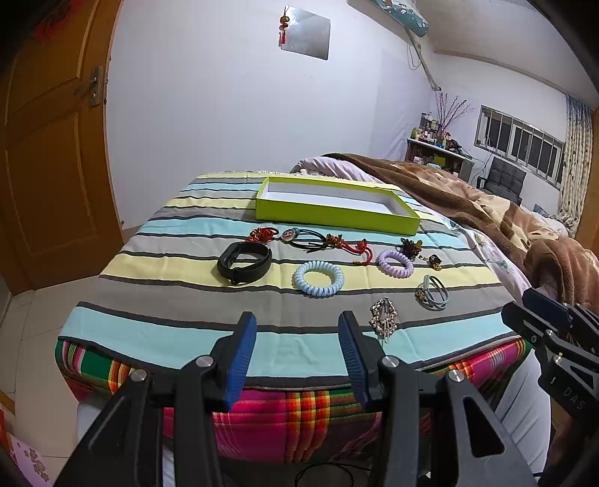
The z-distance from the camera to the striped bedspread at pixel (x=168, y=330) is 167 mm.
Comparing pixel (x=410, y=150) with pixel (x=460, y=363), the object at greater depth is pixel (x=410, y=150).
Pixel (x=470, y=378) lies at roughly 143 mm from the camera.
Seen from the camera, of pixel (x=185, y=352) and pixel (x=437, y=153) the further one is pixel (x=437, y=153).
